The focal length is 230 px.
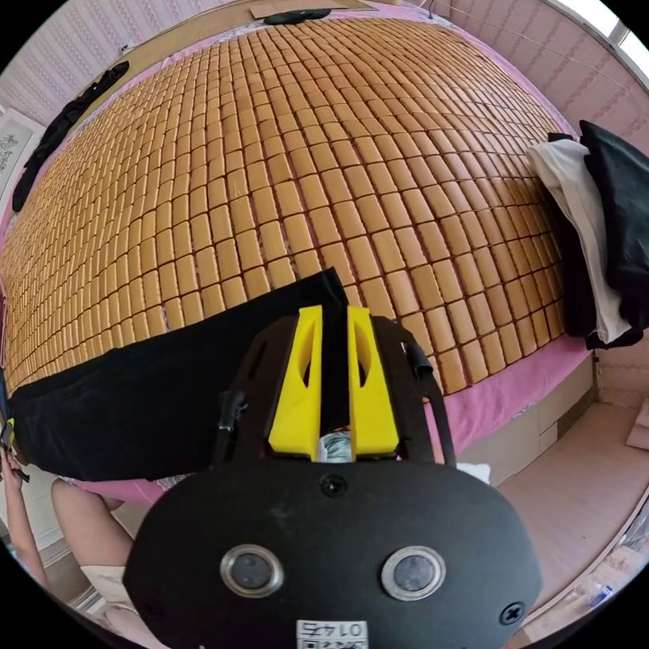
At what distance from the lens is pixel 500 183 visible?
0.166m

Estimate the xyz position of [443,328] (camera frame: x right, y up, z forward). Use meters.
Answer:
(0.097, -0.004, 0.168)

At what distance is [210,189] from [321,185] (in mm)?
112

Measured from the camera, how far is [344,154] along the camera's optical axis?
0.582 ft

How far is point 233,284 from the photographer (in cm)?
17.8

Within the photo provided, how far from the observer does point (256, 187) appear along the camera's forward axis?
0.180 m

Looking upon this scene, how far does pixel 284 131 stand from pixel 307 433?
269mm

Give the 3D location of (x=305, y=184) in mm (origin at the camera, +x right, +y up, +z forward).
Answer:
(-18, 125, 178)

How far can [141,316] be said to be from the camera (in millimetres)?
181

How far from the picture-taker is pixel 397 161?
0.175 meters

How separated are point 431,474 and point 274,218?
19.7 cm

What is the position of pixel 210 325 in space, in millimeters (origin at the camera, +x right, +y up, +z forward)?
(-94, -2, 173)

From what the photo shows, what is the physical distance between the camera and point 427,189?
172 millimetres

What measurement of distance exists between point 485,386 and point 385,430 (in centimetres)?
16.2

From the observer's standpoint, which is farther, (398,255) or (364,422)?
(398,255)

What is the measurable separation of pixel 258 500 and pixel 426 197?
0.757 feet

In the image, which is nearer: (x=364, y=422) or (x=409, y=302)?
(x=364, y=422)

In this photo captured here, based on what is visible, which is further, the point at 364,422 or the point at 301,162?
the point at 301,162

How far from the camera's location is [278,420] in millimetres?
67

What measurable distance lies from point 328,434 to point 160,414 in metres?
0.155

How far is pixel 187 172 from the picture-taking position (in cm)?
19.2
